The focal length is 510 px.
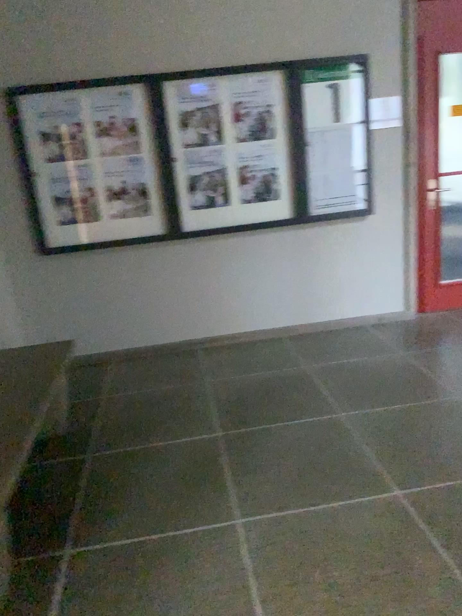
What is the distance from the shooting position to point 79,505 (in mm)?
2240

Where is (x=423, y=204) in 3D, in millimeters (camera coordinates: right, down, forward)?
(1548, -773, 4094)

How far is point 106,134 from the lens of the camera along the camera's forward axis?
140 inches

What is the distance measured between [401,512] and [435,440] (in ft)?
1.89

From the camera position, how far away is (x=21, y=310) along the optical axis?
148 inches

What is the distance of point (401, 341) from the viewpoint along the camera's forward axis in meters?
3.68

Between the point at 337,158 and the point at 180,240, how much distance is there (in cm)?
133

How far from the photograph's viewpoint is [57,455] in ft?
8.73

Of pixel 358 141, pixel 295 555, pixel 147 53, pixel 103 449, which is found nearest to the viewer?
pixel 295 555

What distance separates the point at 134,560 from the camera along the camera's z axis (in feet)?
6.22

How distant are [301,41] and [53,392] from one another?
2871 millimetres

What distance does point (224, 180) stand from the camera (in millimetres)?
3766

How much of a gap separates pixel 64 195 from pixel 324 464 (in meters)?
2.53

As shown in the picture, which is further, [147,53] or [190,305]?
[190,305]

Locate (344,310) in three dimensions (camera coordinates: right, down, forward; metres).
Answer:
(0.93, 0.07, 4.16)

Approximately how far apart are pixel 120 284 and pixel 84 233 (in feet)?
1.48

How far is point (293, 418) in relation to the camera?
9.18ft

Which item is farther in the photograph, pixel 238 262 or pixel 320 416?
pixel 238 262

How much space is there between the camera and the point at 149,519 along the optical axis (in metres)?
2.11

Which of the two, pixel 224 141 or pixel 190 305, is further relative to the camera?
pixel 190 305

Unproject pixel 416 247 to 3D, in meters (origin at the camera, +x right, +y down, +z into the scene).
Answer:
(1.52, -0.44, 4.18)

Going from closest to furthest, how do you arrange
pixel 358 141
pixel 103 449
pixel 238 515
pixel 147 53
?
pixel 238 515, pixel 103 449, pixel 147 53, pixel 358 141

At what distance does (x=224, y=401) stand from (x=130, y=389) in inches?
26.8
